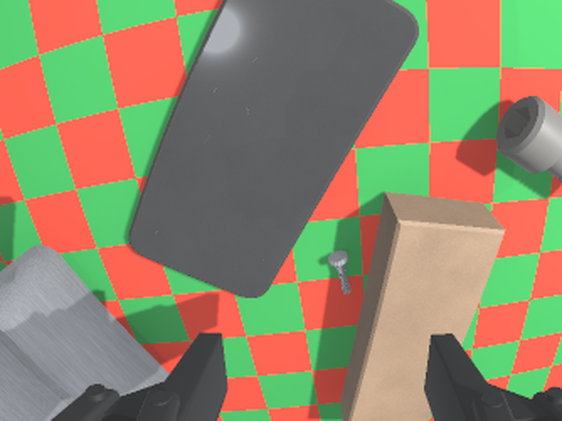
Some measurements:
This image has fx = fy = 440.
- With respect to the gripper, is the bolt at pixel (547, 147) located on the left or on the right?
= right
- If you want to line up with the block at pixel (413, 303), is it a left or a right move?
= right
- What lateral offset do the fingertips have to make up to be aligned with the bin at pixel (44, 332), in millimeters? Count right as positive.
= -136
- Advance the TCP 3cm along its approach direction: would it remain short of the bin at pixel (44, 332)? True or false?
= True.
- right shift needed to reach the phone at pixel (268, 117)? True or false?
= False.
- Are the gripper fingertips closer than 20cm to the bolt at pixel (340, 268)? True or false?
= True.
